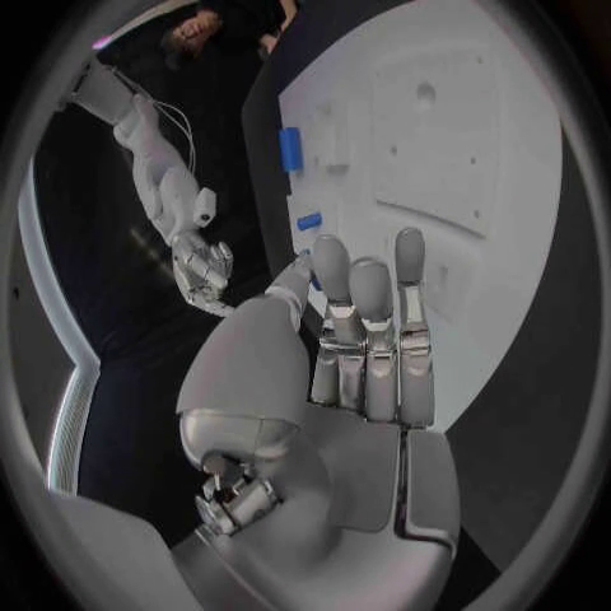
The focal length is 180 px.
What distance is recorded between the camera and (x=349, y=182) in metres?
0.181

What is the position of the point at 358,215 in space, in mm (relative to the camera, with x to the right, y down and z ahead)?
(57, -82, 187)

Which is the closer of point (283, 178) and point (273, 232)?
point (283, 178)

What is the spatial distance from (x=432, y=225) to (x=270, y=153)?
1.262ft

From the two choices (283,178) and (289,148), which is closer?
(289,148)

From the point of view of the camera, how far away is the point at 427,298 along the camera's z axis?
0.140 meters

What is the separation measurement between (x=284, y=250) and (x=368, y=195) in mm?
330

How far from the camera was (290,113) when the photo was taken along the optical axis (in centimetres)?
21.7

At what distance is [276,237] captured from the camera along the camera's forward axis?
0.492m

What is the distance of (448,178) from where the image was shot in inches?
3.55

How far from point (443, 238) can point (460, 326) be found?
0.064 metres

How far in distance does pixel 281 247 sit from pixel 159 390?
91.8 centimetres

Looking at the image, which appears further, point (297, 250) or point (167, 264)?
point (167, 264)

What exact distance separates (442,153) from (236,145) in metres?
0.709

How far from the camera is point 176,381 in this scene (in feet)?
2.398

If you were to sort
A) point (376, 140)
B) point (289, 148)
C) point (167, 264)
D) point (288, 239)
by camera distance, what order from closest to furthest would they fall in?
point (376, 140), point (289, 148), point (288, 239), point (167, 264)

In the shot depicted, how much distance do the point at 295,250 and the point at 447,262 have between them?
0.948 ft

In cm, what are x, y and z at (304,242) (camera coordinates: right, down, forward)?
(-0.8, -9.1, 31.1)

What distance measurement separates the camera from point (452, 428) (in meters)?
0.143

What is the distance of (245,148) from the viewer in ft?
1.762

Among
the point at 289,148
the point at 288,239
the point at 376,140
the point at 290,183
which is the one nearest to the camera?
the point at 376,140

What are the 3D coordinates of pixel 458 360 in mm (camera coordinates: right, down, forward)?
(144, 44, 126)

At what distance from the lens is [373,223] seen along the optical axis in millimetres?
171
